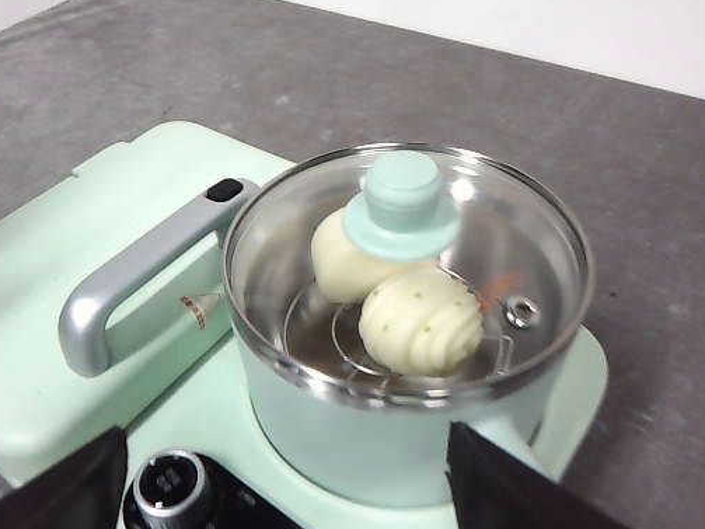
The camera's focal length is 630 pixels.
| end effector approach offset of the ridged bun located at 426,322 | 15.0 cm |
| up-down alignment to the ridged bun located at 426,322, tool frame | 4.0 cm down |
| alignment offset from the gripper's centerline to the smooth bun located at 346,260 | 3.1 cm right, 2.6 cm down |
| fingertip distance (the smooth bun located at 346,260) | 19.8 cm |
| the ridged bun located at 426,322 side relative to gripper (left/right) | Right |
